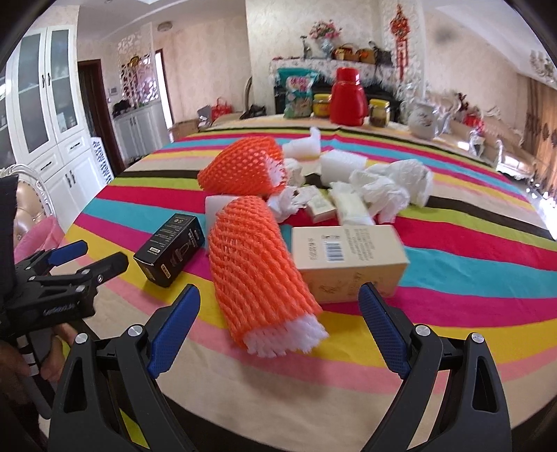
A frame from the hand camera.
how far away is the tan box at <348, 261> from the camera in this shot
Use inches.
Roughly 6.3 in.
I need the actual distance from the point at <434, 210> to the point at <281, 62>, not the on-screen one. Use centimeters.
About 246.2 cm apart.
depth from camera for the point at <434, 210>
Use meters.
0.285 m from the camera.
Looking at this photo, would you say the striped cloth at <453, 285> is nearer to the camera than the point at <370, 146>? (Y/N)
Y
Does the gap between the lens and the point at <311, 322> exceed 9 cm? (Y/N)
Y
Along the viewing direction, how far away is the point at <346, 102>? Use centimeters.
It's roughly 66.3 cm from the lens.
